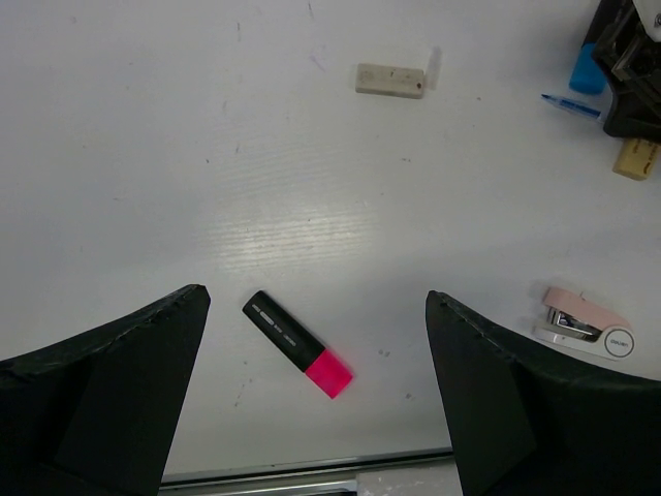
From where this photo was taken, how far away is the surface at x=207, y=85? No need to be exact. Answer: 14 inches.
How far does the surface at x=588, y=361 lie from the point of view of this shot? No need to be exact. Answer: 13 inches.
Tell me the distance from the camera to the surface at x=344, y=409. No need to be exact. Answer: 13 inches.
